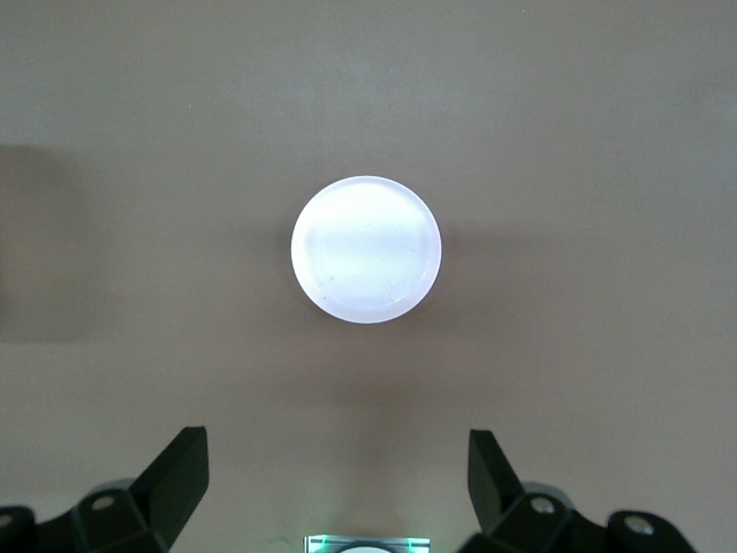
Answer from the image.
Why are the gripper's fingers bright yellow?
They aren't yellow; the gripper's fingers are black.
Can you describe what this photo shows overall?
A bright, round white object, which looks like a lit lamp or a shiny disc, stands out against a plain grey-beige surface with some soft shadows. Two black gripper fingers come in from the lower left and lower right. Between them, at the bottom edge, part of a pale object with greenish edges can be seen.
how far away is the surface at (x=609, y=495) from the camera in this shot
Round it.
65 cm
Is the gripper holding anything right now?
No, its fingers are open with nothing held between them.
